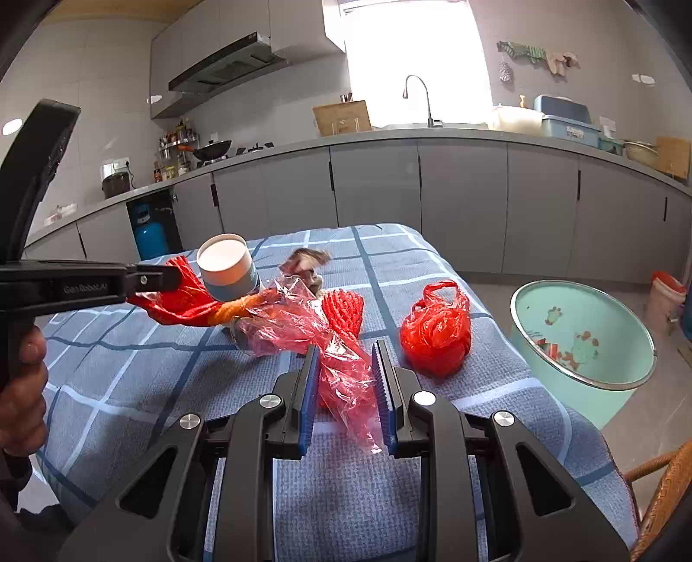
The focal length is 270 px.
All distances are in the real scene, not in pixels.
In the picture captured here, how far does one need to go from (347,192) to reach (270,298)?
1.192 m

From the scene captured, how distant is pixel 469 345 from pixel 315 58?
2.033 meters

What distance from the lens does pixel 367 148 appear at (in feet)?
3.701

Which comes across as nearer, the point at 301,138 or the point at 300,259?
the point at 300,259

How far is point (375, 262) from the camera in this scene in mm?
414

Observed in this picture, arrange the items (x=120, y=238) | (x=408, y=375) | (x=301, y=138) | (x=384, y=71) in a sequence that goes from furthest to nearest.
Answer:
1. (x=301, y=138)
2. (x=384, y=71)
3. (x=120, y=238)
4. (x=408, y=375)

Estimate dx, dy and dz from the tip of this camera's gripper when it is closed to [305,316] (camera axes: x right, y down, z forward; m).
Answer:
(-0.023, -0.018, 0.022)

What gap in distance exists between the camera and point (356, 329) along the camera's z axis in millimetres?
221

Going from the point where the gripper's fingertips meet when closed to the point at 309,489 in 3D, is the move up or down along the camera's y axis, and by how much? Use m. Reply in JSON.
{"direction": "down", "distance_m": 0.082}

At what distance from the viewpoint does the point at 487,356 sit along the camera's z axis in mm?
192

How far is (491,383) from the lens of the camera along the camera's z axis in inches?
6.65

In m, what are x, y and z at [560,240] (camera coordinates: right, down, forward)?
(1.086, -0.214, 0.988)

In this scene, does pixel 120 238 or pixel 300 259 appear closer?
pixel 300 259

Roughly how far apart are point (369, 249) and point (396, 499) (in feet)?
1.331

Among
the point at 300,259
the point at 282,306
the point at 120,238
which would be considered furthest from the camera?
the point at 120,238

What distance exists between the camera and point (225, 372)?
0.727 ft

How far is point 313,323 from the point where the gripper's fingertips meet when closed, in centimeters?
3.0

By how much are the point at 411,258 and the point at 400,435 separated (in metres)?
0.365

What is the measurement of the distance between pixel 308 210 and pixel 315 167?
0.234m

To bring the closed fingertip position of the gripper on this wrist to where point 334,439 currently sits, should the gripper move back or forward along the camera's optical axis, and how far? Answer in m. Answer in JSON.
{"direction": "forward", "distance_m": 0.023}

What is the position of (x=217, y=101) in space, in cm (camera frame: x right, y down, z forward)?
(-108.9, -158.9, 173.9)

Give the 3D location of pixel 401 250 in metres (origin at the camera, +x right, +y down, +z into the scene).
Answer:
(0.099, -0.056, 0.444)

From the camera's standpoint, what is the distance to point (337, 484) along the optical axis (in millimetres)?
121

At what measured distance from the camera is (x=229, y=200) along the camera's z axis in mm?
1493

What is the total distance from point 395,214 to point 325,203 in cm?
36.0

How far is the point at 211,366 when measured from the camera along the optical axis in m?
0.230

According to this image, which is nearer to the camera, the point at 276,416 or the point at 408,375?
the point at 276,416
